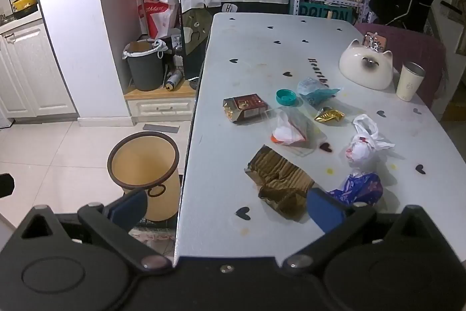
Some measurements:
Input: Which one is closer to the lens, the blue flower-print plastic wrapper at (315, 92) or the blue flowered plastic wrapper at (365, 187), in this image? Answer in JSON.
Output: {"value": "blue flowered plastic wrapper"}
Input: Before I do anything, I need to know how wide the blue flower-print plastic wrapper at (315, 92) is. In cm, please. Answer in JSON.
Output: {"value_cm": 7.9}
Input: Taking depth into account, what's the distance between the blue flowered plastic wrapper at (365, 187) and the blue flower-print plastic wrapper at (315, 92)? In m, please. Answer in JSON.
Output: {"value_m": 0.248}
